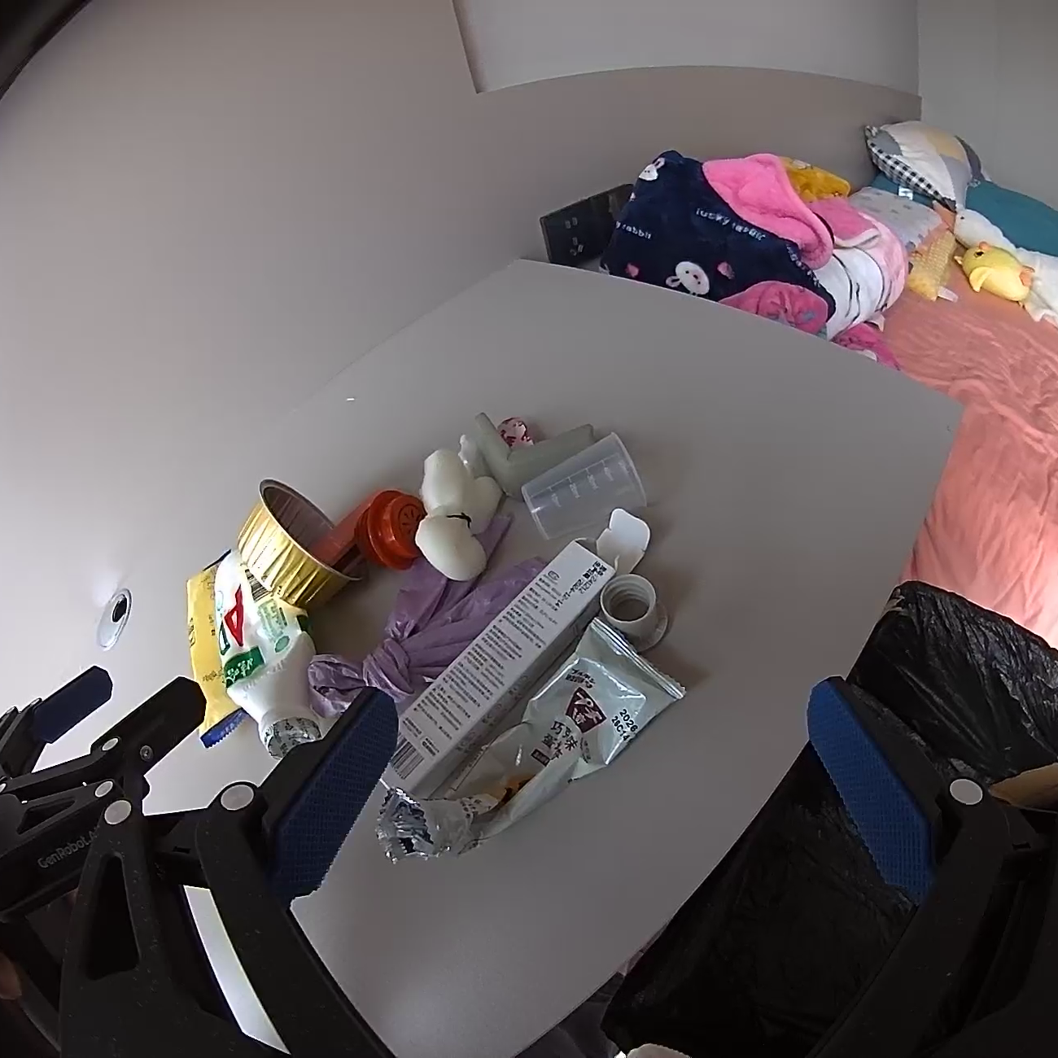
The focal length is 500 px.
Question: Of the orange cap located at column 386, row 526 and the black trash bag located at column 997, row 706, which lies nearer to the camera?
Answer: orange cap

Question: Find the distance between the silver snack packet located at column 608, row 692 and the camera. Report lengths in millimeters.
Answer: 203

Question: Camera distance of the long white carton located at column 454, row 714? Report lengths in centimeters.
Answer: 19.3

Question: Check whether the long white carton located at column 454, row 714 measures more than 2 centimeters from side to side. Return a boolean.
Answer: True

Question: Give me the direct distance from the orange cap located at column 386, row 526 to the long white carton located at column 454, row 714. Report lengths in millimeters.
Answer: 108

